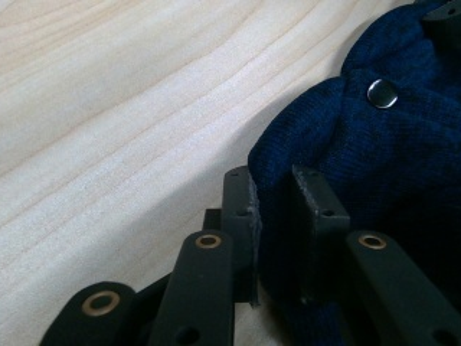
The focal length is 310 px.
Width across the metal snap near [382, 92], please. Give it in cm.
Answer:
Roughly 1.0 cm
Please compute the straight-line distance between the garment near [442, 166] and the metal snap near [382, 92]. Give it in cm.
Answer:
Roughly 3.0 cm
